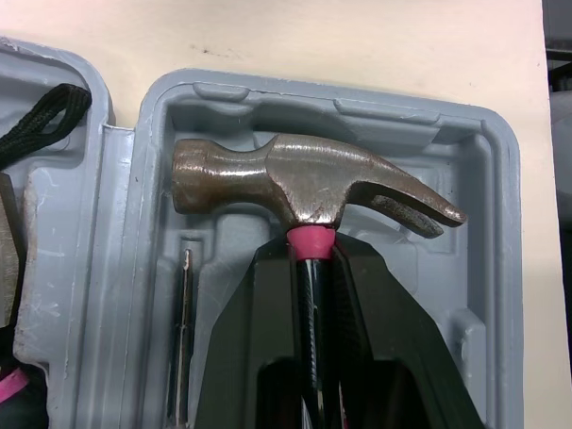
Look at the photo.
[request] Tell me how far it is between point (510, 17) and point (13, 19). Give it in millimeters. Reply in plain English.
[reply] Roughly 194 millimetres in a straight line.
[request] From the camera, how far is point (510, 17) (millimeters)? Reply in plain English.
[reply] Close to 158 millimetres.
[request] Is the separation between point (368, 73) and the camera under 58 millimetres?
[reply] nope
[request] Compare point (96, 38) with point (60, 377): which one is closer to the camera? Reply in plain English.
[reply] Looks like point (60, 377).
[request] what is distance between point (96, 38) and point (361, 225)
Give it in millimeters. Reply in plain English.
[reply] It's about 114 millimetres.
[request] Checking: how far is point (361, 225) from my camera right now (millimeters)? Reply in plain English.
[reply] It's roughly 121 millimetres from the lens.
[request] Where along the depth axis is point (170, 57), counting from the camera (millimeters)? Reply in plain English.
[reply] Approximately 134 millimetres.
